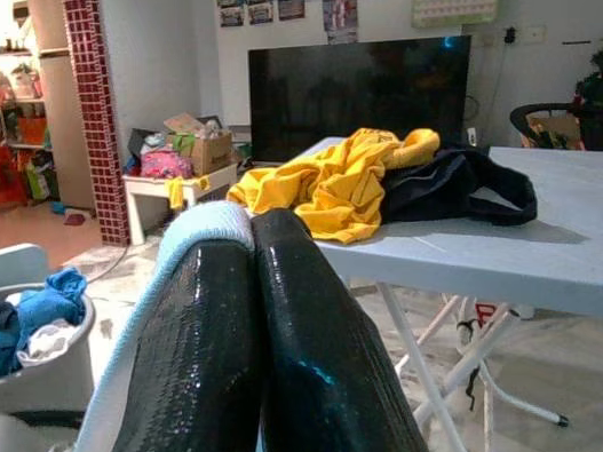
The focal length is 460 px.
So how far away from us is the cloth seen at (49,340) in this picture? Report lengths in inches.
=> 29.7
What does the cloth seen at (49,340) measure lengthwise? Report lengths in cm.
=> 11.1
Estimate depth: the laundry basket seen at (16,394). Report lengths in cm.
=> 72.3
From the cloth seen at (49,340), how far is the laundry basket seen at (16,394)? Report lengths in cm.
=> 9.1
